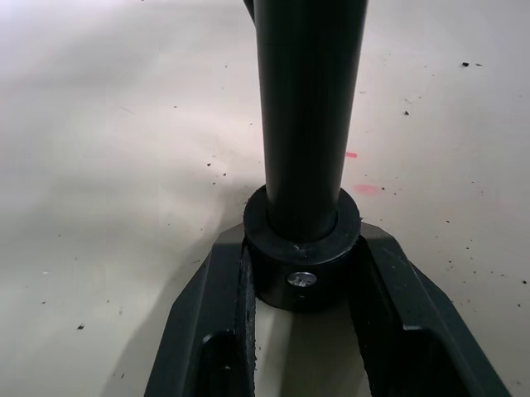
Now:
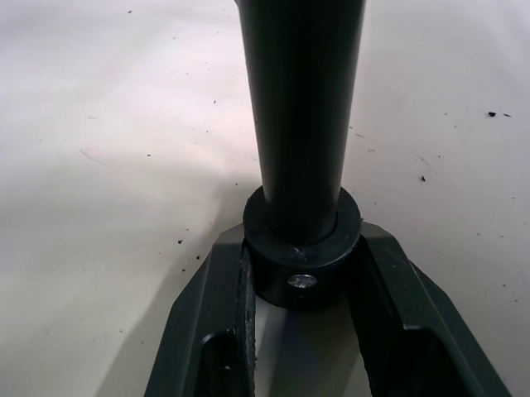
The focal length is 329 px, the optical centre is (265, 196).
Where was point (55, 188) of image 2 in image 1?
[99, 133]
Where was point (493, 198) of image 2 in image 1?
[465, 124]
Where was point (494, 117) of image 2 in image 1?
[468, 66]
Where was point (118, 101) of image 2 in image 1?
[143, 68]
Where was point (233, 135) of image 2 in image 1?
[245, 88]
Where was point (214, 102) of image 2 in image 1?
[226, 65]
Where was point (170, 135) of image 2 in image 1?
[191, 91]
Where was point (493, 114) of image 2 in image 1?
[467, 65]
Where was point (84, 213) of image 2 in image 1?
[126, 148]
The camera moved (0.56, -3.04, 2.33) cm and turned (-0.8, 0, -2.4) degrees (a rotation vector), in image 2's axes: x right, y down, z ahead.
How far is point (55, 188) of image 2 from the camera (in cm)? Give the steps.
Match in image 1: (99, 133)
Lens distortion: small
With the camera's turn undone = (99, 133) rotated by (0.8, 0, 2.4) degrees = (101, 121)
Parallax in y = 121 − 188 = -67 px
Pixels from centre = 121 − 196 = -75 px
Depth = (focal length × move down − pixels from centre × move ahead) ÷ parallax = (329 × (-3.04) − (-75) × 2.33) ÷ (-67) = (-1000.16 − (-174.75)) ÷ (-67) = -825.41 ÷ (-67) = 12.3 cm
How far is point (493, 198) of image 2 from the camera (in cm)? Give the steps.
Match in image 1: (465, 124)
Lens distortion: small
With the camera's turn undone = (465, 124) rotated by (0.8, 0, 2.4) degrees = (469, 128)
Parallax in y = 128 − 198 = -70 px
Pixels from centre = 128 − 196 = -68 px
Depth = (focal length × move down − pixels from centre × move ahead) ÷ parallax = (329 × (-3.04) − (-68) × 2.33) ÷ (-70) = (-1000.16 − (-158.44)) ÷ (-70) = -841.72 ÷ (-70) = 12.0 cm
